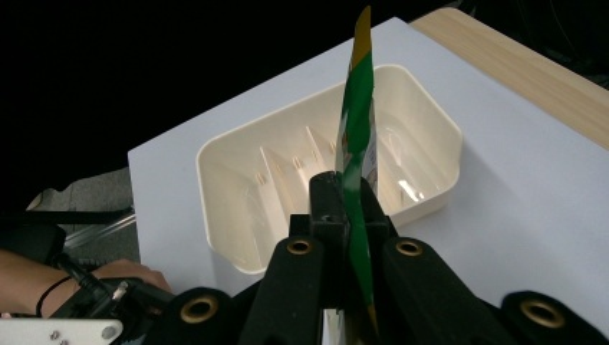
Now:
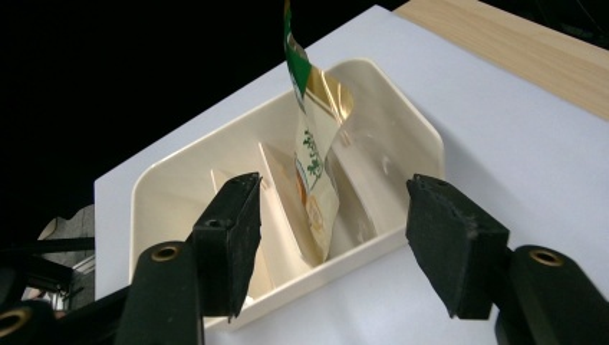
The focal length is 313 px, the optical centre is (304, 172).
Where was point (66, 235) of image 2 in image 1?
[53, 208]
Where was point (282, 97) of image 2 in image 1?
[328, 91]
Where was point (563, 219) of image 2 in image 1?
[542, 205]
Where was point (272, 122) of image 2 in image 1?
[316, 111]
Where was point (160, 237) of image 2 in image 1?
[218, 200]
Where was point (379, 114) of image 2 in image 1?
[403, 112]
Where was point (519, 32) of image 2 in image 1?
[516, 55]
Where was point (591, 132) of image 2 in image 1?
[567, 142]
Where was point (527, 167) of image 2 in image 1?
[518, 164]
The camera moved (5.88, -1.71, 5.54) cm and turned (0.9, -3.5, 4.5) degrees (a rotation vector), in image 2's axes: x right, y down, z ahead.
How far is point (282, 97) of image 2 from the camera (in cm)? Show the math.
Same point in image 1: (328, 91)
Lens distortion: small
With the camera's turn undone = (328, 91) rotated by (-0.9, 3.5, -4.5) degrees = (341, 93)
Shift in x = 341 − 282 = 59 px
Pixels from centre = 341 − 304 = 37 px
Depth = (focal length × move right − pixels from centre × move ahead) / shift = (313 × 5.88 − 37 × 5.54) / 59 = (1840.44 − 204.98) / 59 = 1635.46 / 59 = 27.7 cm
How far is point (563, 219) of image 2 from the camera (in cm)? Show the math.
Same point in image 1: (542, 205)
Lens distortion: small
With the camera's turn undone = (542, 205) rotated by (-0.9, 3.5, -4.5) degrees = (576, 191)
Shift in y = 191 − 219 = -28 px
Pixels from centre = 191 − 172 = 19 px
Depth = (focal length × move down − pixels from centre × move ahead) / shift = (313 × (-1.71) − 19 × 5.54) / (-28) = (-535.23 − 105.26) / (-28) = -640.49 / (-28) = 22.9 cm
